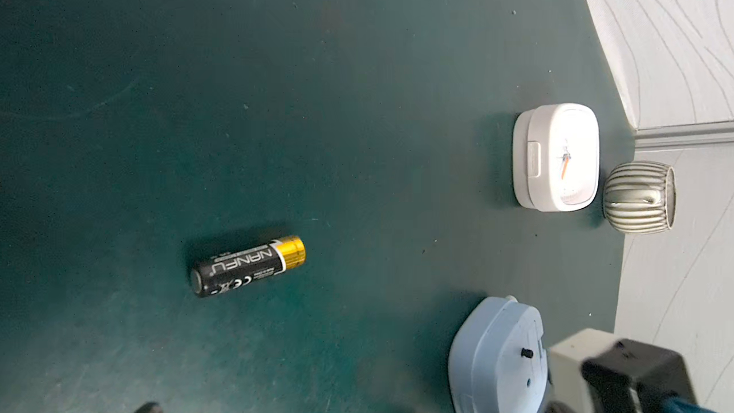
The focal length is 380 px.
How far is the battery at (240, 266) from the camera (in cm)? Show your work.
Real size ≈ 4.9 cm
Edges: (191, 284), (304, 245)
Size in the image = √((304 - 191)² + (284 - 245)²) = 120 px
Depth = focal length · real size / size in the image = 380 · 4.9 / 120 = 15.5 cm
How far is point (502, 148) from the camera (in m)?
0.33
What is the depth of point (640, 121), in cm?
68.8
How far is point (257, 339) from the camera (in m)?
0.17
